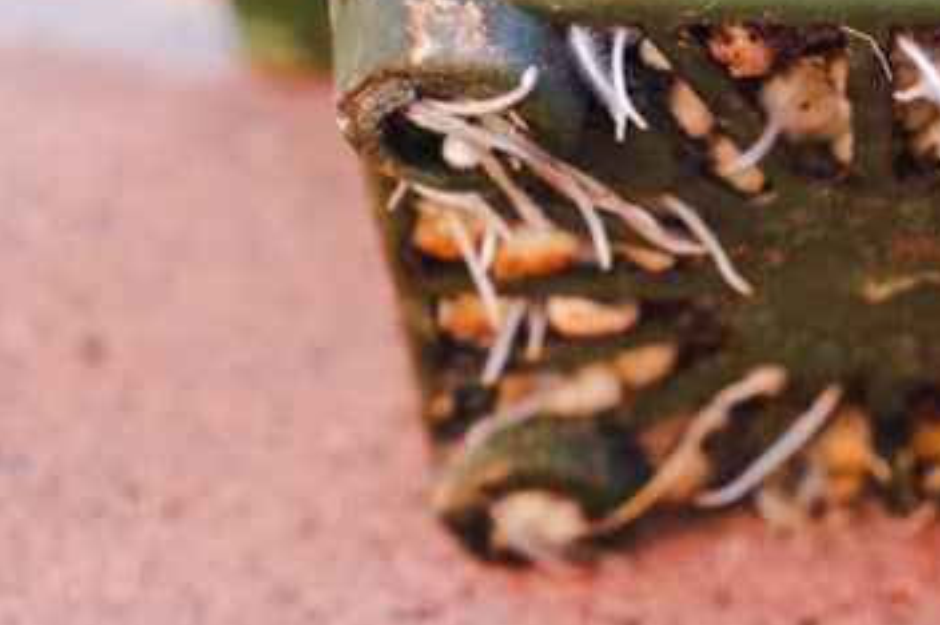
> Let me know the depth of the white root at (x=575, y=190).
[A] 0.401 m
[B] 0.259 m
[C] 0.168 m
[B] 0.259 m
> How far does the spot at (x=602, y=436) lie from the point of view of this shot?
[A] 0.280 m
[B] 0.132 m
[A] 0.280 m
> At what distance from the camera does the spot at (x=893, y=196) appear?
[A] 0.261 m
[B] 0.115 m
[C] 0.173 m
[A] 0.261 m
